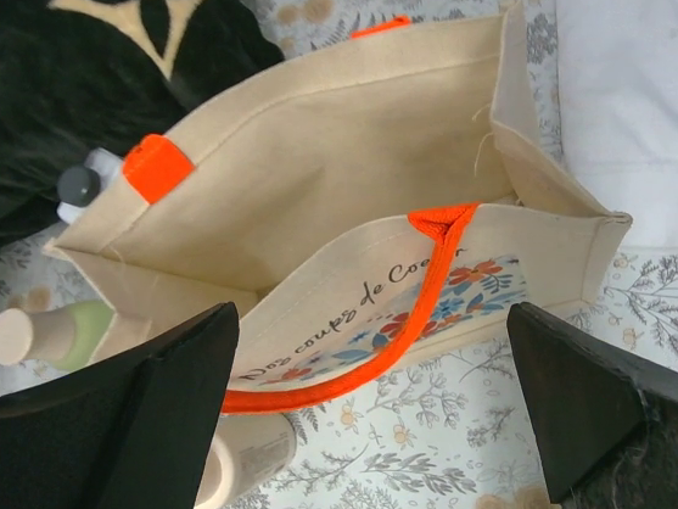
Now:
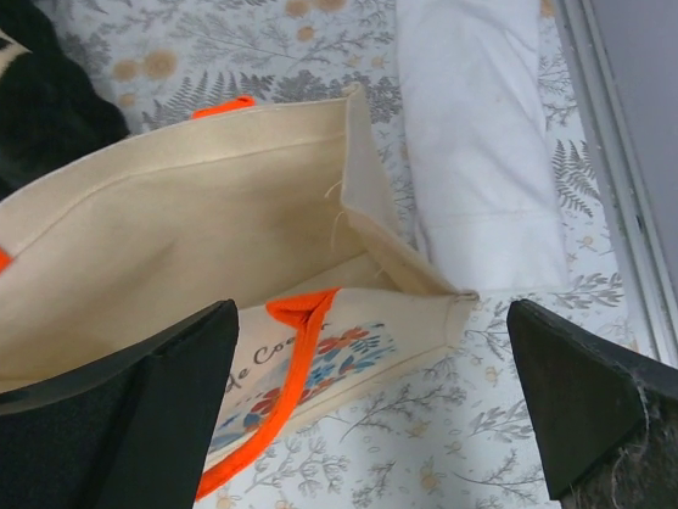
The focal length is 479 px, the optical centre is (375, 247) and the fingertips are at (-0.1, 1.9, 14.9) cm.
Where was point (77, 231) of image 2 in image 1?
[244, 148]
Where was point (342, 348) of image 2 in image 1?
[473, 283]
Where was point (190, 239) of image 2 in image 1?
[338, 164]
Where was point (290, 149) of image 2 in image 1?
[441, 71]
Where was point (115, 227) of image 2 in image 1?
[274, 147]
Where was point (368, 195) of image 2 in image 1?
[518, 119]
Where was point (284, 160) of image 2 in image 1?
[434, 83]
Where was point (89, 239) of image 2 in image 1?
[253, 156]
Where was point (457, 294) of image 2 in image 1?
[607, 215]
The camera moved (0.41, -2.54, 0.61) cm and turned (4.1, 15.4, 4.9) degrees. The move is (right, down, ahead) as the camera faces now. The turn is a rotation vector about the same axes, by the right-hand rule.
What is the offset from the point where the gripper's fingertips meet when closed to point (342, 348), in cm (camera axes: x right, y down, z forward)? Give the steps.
Match in image 1: (473, 283)
Lens distortion: small
Without the rotation = (473, 283) rotated by (-4.1, -15.4, -4.9) degrees = (347, 314)
Shift in y = 314 − 348 = -34 px
Pixels from centre = 314 − 247 = 67 px
Depth = (focal length × move down − pixels from centre × move ahead) ÷ shift = (479 × (-2.54) − 67 × 0.61) ÷ (-34) = (-1216.66 − 40.87) ÷ (-34) = -1257.53 ÷ (-34) = 37.0 cm
Right of the camera = (x − centre x) × depth ÷ focal length = (342 − 375) × 37.0 ÷ 479 = -2.5 cm
Down from the camera = (y − centre y) × depth ÷ focal length = (348 − 247) × 37.0 ÷ 479 = 7.8 cm
From the fingertips = (right, down, depth) − fingertips = (-2.5, 7.8, 37.0) − (-0.1, 1.9, 14.9) = (-2.4, 5.9, 22.1) cm
Would closing now pinch that exact spot? no
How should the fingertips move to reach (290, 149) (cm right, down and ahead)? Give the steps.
Match in image 1: (441, 71)
Lens distortion: small
Without the rotation = (441, 71) rotated by (-4.1, -15.4, -4.9) degrees = (298, 109)
Shift in y = 109 − 149 = -40 px
Pixels from centre = 109 − 247 = -138 px
Depth = (focal length × move down − pixels from centre × move ahead) ÷ shift = (479 × (-2.54) − (-138) × 0.61) ÷ (-40) = (-1216.66 − (-84.18)) ÷ (-40) = -1132.48 ÷ (-40) = 28.3 cm
Right of the camera = (x − centre x) × depth ÷ focal length = (290 − 375) × 28.3 ÷ 479 = -5.0 cm
Down from the camera = (y − centre y) × depth ÷ focal length = (149 − 247) × 28.3 ÷ 479 = -5.8 cm
From the fingertips = (right, down, depth) − fingertips = (-5.0, -5.8, 28.3) − (-0.1, 1.9, 14.9) = (-4.9, -7.7, 13.4) cm
Would closing now pinch that exact spot? no
